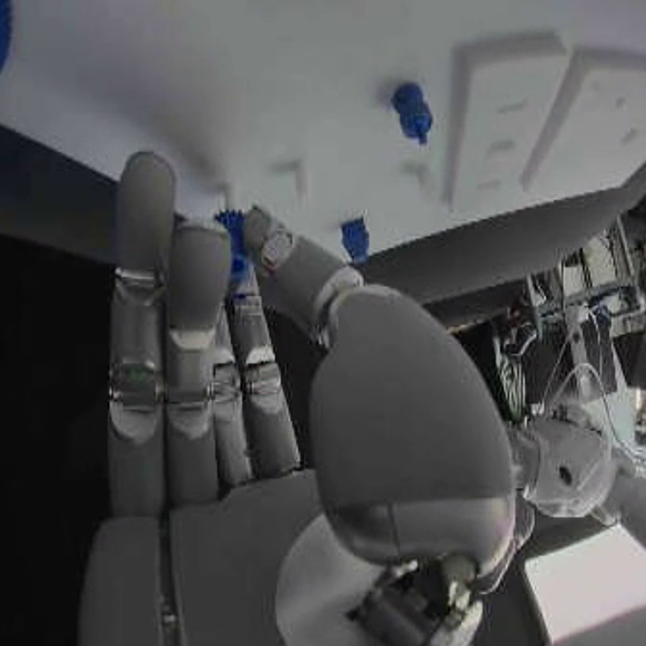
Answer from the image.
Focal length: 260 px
* **camera range to the point at 247,147 (centimetres):** 10.7
* **camera range to the point at 422,133 (centimetres):** 9.2
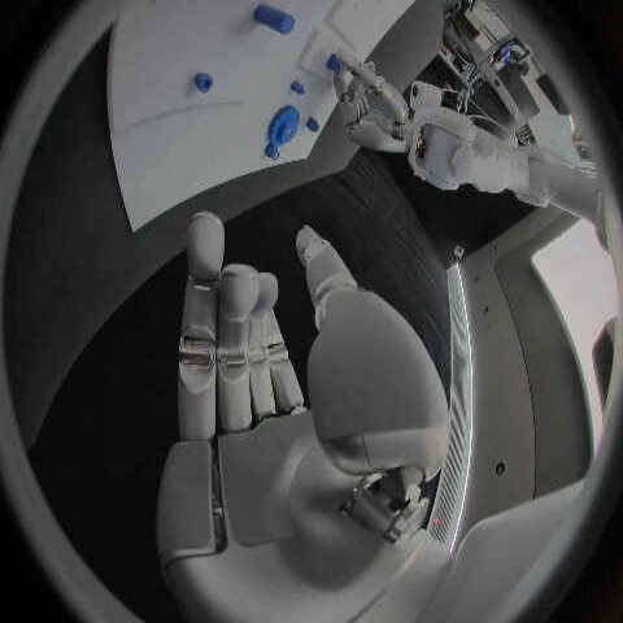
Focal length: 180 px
* **camera range to the point at 458,274 (centimetres):** 207.1
* **camera range to the point at 342,208 (centimetres):** 120.4
